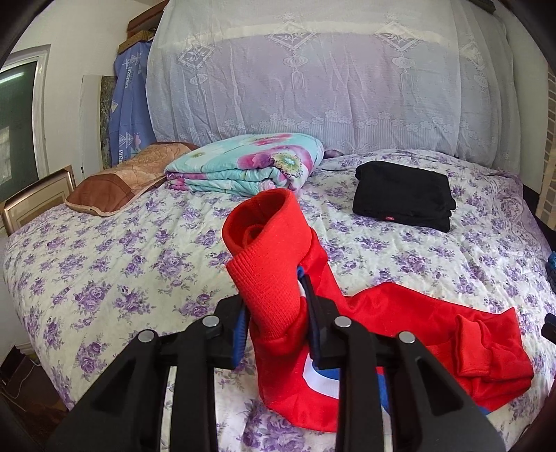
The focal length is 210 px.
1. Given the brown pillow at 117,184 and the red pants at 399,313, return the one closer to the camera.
the red pants
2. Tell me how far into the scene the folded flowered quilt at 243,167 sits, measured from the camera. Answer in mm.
535 mm
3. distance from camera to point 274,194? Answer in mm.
125 mm
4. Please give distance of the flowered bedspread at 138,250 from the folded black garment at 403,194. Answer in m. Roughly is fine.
0.57 m
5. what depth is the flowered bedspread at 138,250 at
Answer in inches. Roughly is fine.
13 in
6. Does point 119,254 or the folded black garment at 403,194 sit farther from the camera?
the folded black garment at 403,194
